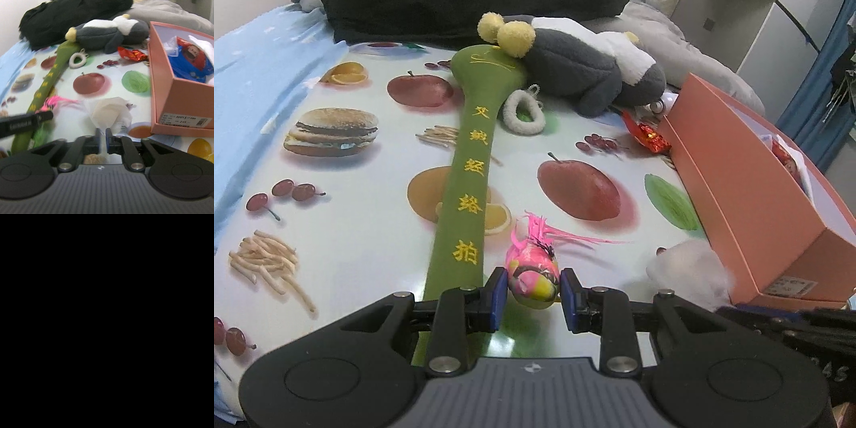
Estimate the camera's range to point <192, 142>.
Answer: 18.2 centimetres.
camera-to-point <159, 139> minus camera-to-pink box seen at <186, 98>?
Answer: 6.8 centimetres.
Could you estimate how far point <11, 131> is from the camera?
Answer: 10.7 centimetres.
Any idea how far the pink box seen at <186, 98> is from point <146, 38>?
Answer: 37.8 centimetres.
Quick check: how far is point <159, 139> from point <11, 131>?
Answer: 22.2 centimetres.
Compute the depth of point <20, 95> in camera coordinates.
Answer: 30.1 centimetres.
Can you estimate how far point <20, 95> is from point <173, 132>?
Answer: 40.0 centimetres.
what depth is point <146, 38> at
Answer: 40.3 centimetres.
